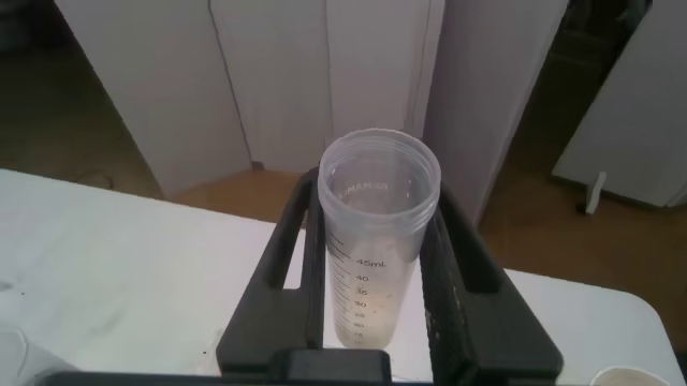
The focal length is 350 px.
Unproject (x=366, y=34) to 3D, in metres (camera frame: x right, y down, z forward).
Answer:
(0.065, -0.417, 0.891)

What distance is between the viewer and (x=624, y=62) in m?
1.061

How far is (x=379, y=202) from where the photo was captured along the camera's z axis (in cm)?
12.8

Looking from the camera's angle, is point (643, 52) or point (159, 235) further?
point (643, 52)

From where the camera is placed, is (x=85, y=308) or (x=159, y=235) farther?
(x=159, y=235)

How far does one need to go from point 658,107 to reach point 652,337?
3.583 feet

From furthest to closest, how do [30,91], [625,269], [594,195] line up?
1. [30,91]
2. [594,195]
3. [625,269]

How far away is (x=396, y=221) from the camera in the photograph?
0.312 feet

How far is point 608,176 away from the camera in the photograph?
132.7cm

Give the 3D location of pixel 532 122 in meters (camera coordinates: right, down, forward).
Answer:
(0.961, -0.373, 1.735)

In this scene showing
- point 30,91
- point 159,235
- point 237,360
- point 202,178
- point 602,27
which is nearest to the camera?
point 237,360

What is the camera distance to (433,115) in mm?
1163

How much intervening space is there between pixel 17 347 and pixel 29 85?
2.854 m

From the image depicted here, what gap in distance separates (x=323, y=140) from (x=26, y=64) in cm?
258.2

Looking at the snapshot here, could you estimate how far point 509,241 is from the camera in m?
1.285

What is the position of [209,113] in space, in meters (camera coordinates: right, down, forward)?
(-0.512, -0.328, 1.355)

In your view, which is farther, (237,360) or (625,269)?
(625,269)

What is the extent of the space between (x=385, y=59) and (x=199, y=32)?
26.77 inches

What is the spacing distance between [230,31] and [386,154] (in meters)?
1.227

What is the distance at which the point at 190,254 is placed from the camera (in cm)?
44.5

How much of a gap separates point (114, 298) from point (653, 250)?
1609mm

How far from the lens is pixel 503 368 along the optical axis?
0.201ft

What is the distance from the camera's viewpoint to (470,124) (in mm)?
1058
